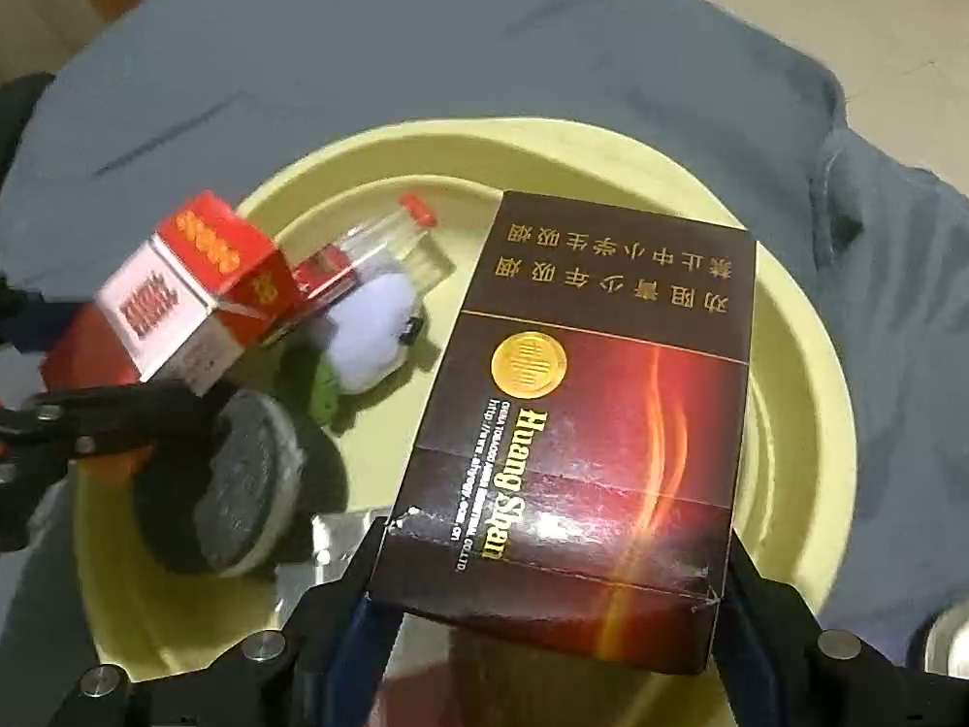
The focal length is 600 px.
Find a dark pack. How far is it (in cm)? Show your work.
Pixel: (601, 430)
Edges: (428, 399), (738, 459)
Size in pixels = sqrt((738 - 428)^2 + (459 - 399)^2) = 316 px
True size ≈ 5.6 cm
Depth = focal length * true size / size in pixels = 600 * 5.6 / 316 = 10.6 cm
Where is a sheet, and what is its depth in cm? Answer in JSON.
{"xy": [446, 22], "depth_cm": 33.5}
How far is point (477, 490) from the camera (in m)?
0.101
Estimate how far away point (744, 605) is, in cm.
8.9
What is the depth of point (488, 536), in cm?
9.7
